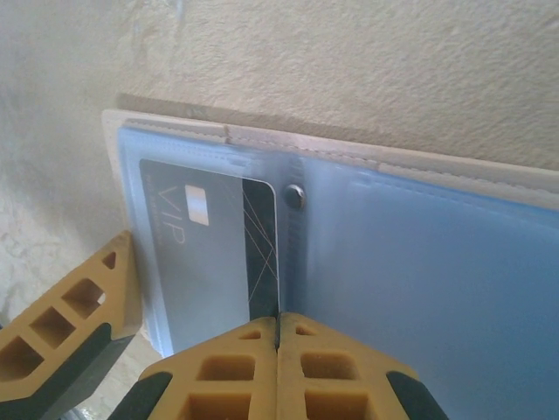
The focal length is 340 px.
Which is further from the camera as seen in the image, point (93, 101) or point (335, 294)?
point (93, 101)

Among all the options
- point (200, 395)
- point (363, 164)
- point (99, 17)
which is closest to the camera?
point (200, 395)

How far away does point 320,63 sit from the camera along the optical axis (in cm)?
7.9

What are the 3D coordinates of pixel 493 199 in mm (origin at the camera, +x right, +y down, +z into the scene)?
(41, -2, 65)

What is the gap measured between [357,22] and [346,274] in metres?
0.059

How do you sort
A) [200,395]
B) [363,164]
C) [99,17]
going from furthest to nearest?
[99,17]
[363,164]
[200,395]

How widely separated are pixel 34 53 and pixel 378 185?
167 millimetres

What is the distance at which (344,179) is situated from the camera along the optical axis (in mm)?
81

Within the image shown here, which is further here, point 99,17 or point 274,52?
point 99,17

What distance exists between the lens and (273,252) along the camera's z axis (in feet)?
0.324

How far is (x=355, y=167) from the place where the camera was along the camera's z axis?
8.0 centimetres

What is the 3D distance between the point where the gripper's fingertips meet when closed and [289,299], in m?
0.012

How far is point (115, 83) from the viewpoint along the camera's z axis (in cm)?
12.6

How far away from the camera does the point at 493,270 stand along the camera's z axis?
0.070 metres

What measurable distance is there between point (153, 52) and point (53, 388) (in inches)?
4.12

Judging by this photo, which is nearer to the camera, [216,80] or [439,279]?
[439,279]

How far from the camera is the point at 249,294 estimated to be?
10.9 centimetres

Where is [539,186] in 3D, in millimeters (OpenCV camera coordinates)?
(47, -4, 61)

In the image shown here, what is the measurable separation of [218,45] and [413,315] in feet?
0.285

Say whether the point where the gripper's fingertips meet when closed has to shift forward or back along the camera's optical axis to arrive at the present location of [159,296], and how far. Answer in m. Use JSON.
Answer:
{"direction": "forward", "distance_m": 0.044}

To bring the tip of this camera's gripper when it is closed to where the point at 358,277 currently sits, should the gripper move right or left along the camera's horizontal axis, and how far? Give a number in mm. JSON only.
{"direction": "right", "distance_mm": 20}

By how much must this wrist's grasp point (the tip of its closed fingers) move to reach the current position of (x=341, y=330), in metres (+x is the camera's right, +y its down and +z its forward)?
(0.017, 0.001, 0.004)

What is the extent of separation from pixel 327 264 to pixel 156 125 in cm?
7.6

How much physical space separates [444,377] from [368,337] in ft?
0.066

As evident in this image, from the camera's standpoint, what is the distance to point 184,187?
0.108 m

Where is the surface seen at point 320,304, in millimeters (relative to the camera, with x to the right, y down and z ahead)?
(12, 27, 98)

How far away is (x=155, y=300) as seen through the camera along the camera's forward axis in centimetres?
14.1
